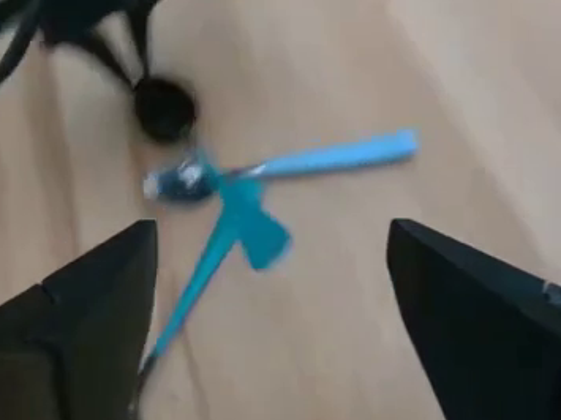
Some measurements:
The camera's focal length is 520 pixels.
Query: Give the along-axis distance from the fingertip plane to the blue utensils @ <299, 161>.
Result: It's 0.185 m.
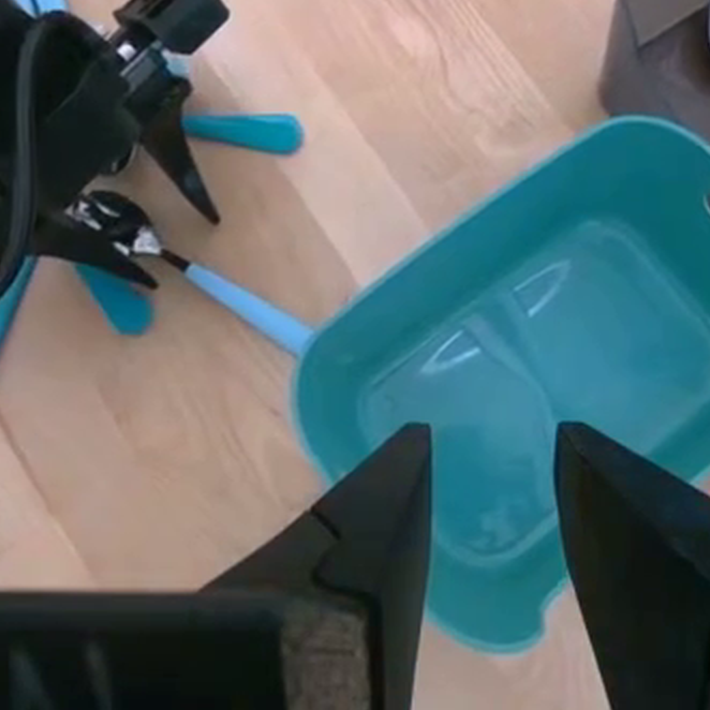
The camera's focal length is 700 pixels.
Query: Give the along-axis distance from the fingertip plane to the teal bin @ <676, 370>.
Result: It's 0.221 m.
